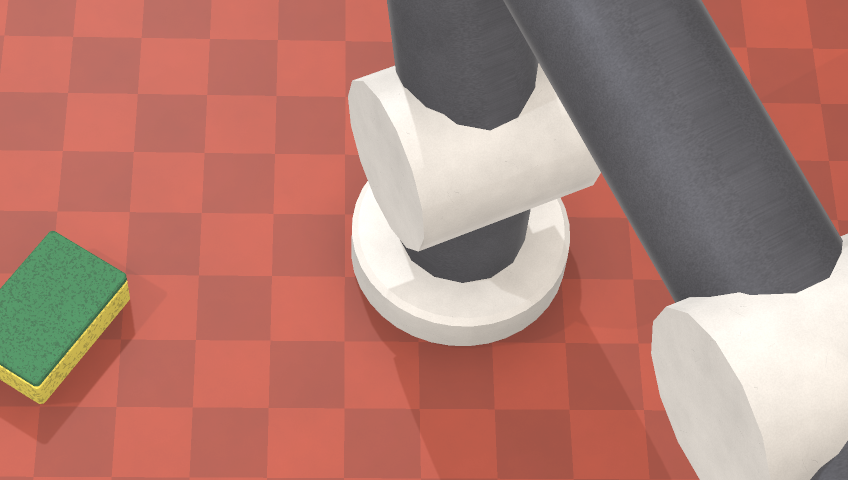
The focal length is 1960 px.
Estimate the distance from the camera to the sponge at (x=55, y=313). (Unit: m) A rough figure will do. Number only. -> 1.2
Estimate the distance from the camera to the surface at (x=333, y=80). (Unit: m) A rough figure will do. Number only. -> 1.4
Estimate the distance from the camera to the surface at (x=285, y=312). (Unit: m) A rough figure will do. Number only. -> 1.3
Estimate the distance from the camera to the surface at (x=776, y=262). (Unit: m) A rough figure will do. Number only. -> 0.9
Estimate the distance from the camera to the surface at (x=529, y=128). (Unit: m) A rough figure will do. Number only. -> 1.1
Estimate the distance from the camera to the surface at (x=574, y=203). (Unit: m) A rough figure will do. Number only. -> 1.3
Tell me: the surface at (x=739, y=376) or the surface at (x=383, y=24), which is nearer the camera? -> surface at (x=739, y=376)
